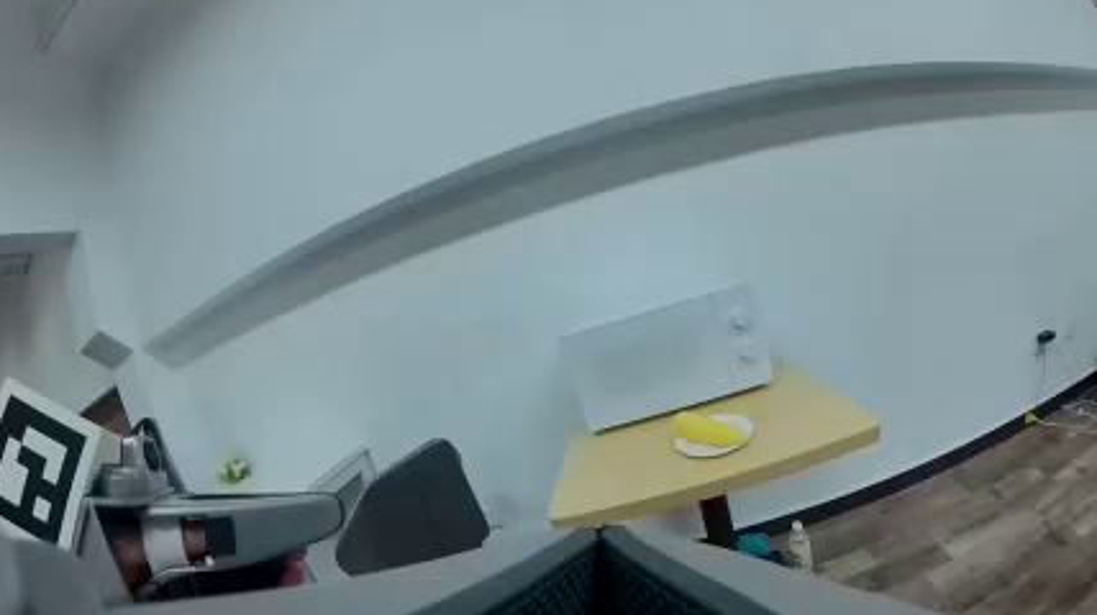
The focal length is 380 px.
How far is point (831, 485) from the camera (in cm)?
127.2
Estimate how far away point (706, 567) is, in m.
0.083
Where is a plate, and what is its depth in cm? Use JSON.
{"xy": [688, 449], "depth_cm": 71.9}
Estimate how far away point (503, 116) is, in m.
0.952
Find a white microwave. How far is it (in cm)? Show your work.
Pixel: (652, 362)
Edge pixels: (575, 385), (763, 330)
Span in pixels = √((763 − 575)² + (385 − 330)²) = 196 px
Actual span ≈ 44.8 cm
Depth = focal length × actual span ÷ span in pixels = 380 × 44.8 ÷ 196 = 86.9 cm
